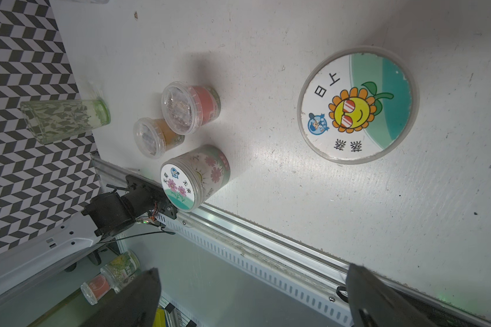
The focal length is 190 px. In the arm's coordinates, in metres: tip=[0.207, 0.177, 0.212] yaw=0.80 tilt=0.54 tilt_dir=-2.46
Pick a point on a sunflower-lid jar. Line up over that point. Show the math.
Sunflower-lid jar: at (357, 105)
Going straight down, the gripper lands at: (320, 150)
Gap right in the picture: about 0.031 m
Gap up in the picture: about 0.065 m
Picture right, in the arm's axes = (cos(yaw), sin(yaw)) = (cos(0.80), sin(0.80)) = (0.697, 0.717)
Picture up, in the arm's axes = (-sin(yaw), cos(yaw)) = (-0.717, 0.697)
Move = gap right * picture right + gap up * picture up = 0.031 * (0.697, 0.717) + 0.065 * (-0.717, 0.697) = (-0.025, 0.068) m
Target = tip + move = (0.207, 0.177) + (-0.025, 0.068) = (0.182, 0.245) m
Length of the move = sqrt((-0.025)^2 + 0.068^2) = 0.072 m
Lined up already (within 0.02 m)? 0.072 >= 0.02, so no
